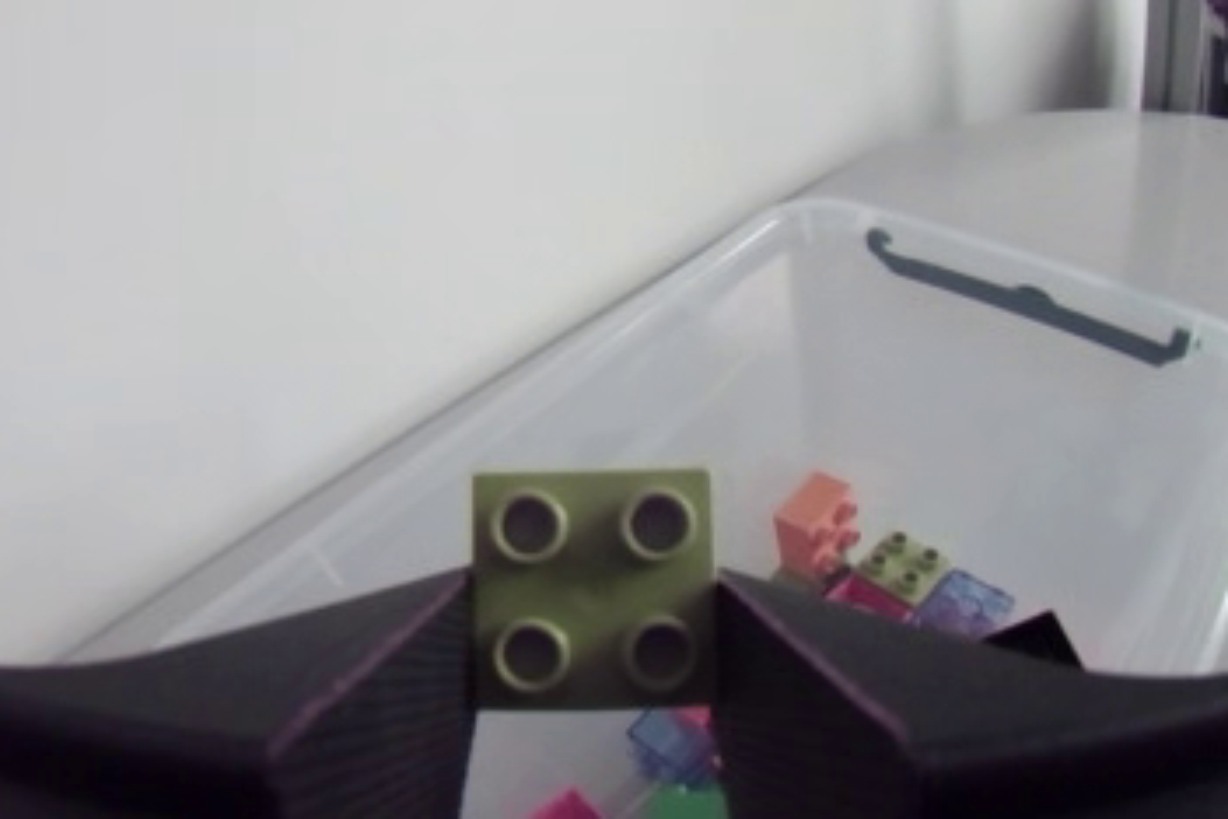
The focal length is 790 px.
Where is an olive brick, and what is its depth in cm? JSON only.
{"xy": [593, 575], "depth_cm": 10.0}
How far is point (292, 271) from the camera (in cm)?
43.7
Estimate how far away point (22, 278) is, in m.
0.336
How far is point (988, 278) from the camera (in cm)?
24.3
